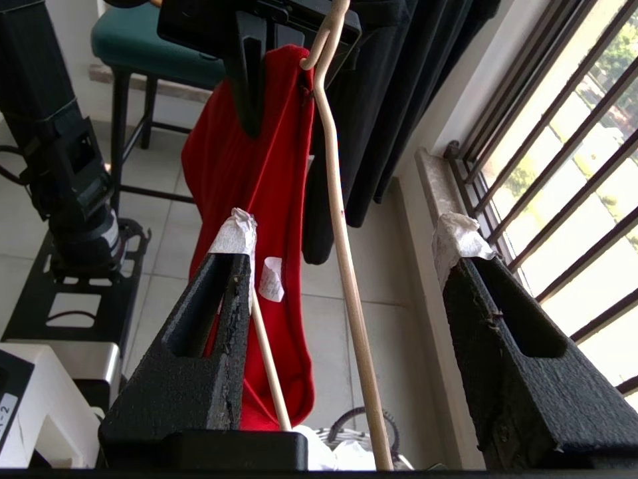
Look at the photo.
Input: Which is the more faraway one, the spot at (605, 261) or the spot at (480, 84)? Reply in plain English.
Output: Checking the spot at (605, 261) against the spot at (480, 84), the farther from the camera turns out to be the spot at (480, 84).
Input: Which is the more faraway one, the spot at (179, 20) or the spot at (147, 125)? Reply in plain English.
Output: Checking the spot at (179, 20) against the spot at (147, 125), the farther from the camera turns out to be the spot at (147, 125).
Input: Which is the more faraway one, the spot at (362, 125) or the spot at (456, 128)? Reply in plain English.
Output: Checking the spot at (362, 125) against the spot at (456, 128), the farther from the camera turns out to be the spot at (456, 128).
